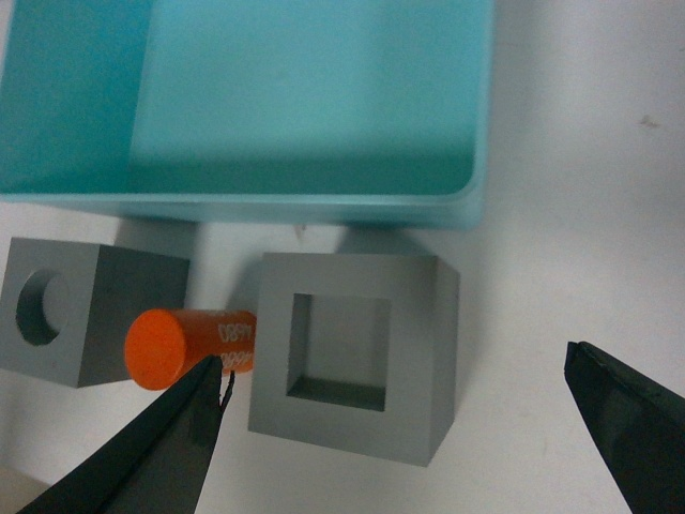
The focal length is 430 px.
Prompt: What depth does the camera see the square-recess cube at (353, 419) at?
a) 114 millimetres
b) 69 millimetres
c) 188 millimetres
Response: c

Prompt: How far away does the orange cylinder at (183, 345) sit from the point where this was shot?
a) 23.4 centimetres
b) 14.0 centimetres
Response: a

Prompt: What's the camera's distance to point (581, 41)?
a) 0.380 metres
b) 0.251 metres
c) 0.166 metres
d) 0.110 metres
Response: b

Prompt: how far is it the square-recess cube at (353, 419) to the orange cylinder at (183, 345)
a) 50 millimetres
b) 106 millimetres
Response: b

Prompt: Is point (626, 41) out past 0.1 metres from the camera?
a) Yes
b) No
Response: a

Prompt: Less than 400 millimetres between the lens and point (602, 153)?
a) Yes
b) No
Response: a

